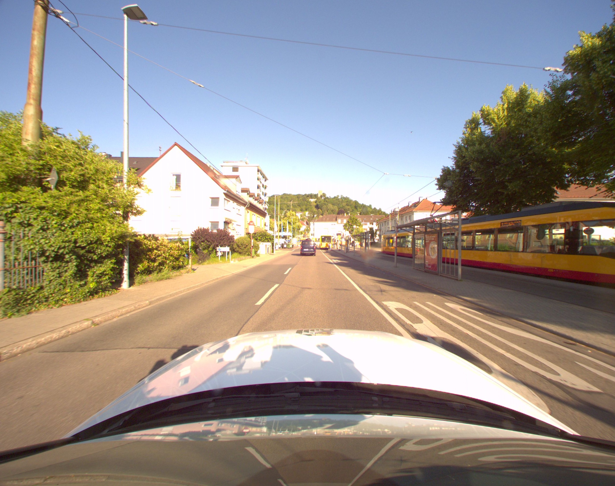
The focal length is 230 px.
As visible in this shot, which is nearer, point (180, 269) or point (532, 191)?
point (180, 269)

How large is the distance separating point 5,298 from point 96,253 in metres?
1.80

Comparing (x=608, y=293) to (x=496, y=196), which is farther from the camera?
(x=496, y=196)

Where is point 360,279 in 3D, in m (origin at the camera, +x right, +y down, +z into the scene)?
(2.07, 1.61, 9.81)

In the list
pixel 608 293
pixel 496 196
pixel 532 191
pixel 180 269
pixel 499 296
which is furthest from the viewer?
pixel 496 196

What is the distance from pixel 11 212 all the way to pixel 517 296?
40.7ft

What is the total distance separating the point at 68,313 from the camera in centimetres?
484

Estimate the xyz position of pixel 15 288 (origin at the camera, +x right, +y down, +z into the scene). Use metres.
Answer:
(-6.07, 0.96, 4.71)

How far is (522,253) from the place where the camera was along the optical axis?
11330 millimetres

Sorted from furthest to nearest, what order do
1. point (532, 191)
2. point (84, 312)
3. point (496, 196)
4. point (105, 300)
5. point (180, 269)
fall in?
1. point (496, 196)
2. point (532, 191)
3. point (180, 269)
4. point (105, 300)
5. point (84, 312)

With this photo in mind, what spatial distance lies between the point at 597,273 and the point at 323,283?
10050 mm

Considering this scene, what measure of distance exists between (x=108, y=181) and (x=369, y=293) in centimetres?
833

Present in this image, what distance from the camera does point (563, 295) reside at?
6.91 meters

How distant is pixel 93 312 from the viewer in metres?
5.05

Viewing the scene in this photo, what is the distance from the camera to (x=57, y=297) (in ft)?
17.5

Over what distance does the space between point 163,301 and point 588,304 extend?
11.3 m

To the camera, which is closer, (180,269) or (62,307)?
(62,307)

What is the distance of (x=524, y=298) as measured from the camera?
6.11 metres

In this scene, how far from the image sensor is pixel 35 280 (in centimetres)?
530

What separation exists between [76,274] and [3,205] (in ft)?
6.25

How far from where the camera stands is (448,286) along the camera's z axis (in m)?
7.93

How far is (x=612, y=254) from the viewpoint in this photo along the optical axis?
813cm

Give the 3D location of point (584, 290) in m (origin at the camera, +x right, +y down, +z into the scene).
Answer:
(8.82, 1.55, 7.46)
